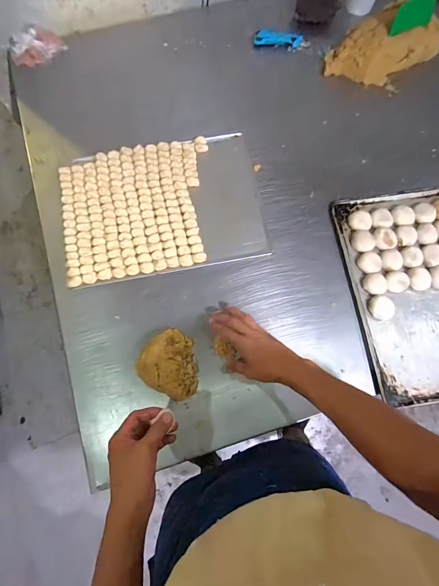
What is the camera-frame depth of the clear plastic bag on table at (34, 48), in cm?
83.9
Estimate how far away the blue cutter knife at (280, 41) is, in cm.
87.3
